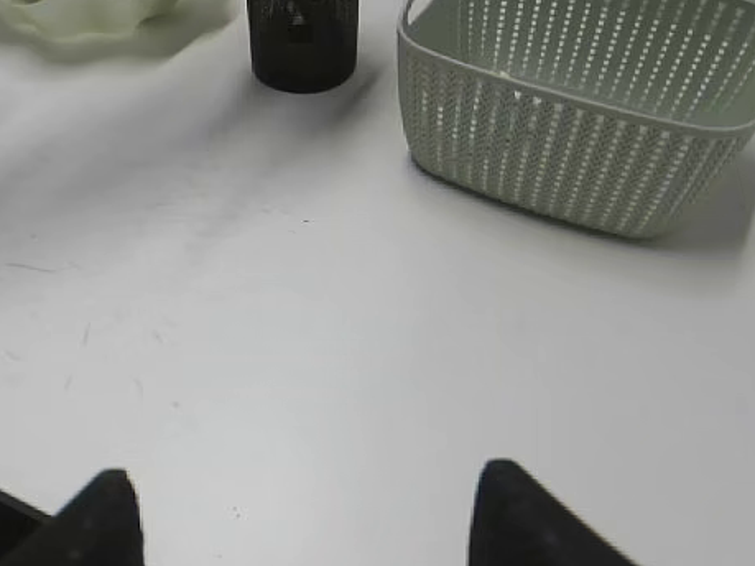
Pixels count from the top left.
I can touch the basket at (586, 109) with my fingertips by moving 15 centimeters right, 2 centimeters up and 33 centimeters forward.
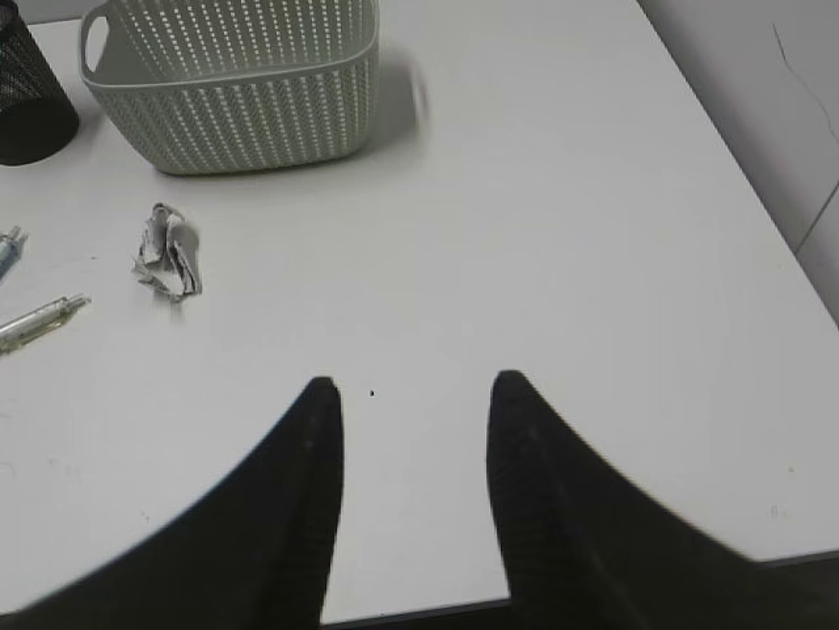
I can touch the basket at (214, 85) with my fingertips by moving 12 centimeters left, 2 centimeters up and 34 centimeters forward.
